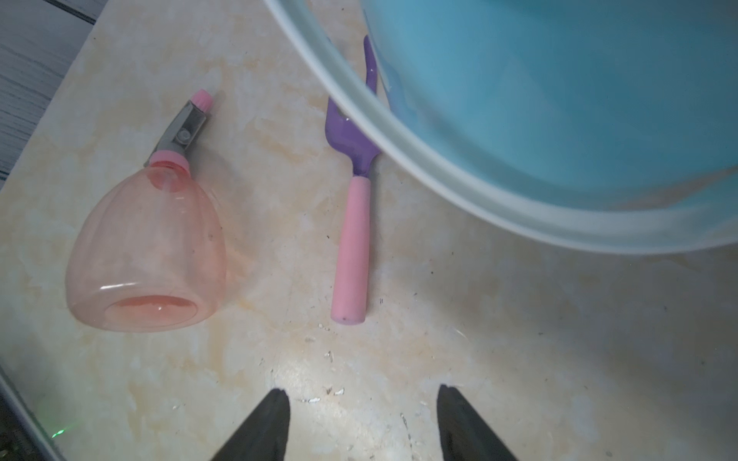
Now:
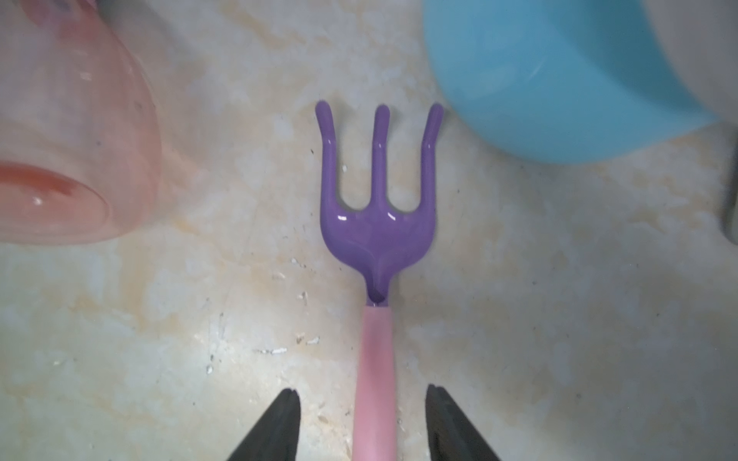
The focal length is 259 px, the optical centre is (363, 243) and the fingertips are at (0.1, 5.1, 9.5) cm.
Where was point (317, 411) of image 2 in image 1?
[346, 453]
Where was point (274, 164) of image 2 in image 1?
[302, 251]
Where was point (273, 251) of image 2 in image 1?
[305, 319]
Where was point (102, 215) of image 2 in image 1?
[195, 310]
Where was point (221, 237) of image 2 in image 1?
[269, 310]
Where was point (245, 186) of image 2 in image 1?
[282, 269]
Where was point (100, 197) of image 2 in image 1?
[193, 301]
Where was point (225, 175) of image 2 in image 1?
[269, 263]
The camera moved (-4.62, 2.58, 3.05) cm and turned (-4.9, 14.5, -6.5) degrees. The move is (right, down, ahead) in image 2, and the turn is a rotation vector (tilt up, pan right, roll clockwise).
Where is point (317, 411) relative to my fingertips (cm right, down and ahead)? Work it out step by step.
Match in image 1: (346, 453)
Lens distortion: small
Without the rotation = (346, 453) rotated by (4.9, -14.5, 6.5) degrees = (258, 423)
Disparity in x = 258 - 317 = -59 px
Pixels from centre = 258 - 363 = -105 px
Depth = (focal length * move right - pixels from centre * move ahead) / disparity = (259 * (-4.62) - (-105) * 3.05) / (-59) = (-1196.58 - (-320.25)) / (-59) = -876.33 / (-59) = 14.9 cm
Right of the camera: about -2.7 cm
Down from the camera: about 9.0 cm
Offset = (right, down, depth) - fingertips = (-2.7, 9.0, 14.9) - (0.1, 5.1, 9.5) = (-2.8, 3.9, 5.4) cm
Would the fingertips close on that exact spot? no
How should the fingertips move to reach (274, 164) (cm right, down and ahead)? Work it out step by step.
Match in image 1: (302, 251)
Lens distortion: small, but non-square pixels can throw off triangulation
Estimated depth: about 16.4 cm
Right of the camera: about -5.7 cm
Down from the camera: about -4.7 cm
Offset = (right, down, depth) - fingertips = (-5.7, -4.7, 16.4) - (0.1, 5.1, 9.5) = (-5.8, -9.8, 6.9) cm
Would the fingertips close on that exact spot? no
